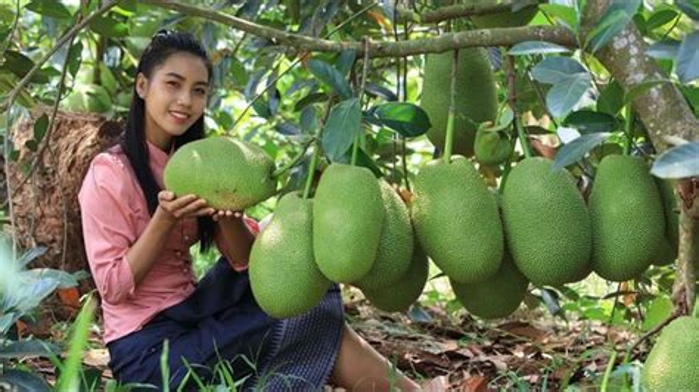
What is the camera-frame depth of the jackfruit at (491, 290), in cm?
194.0
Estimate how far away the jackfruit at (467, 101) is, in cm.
213.3
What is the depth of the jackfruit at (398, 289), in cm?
193.0
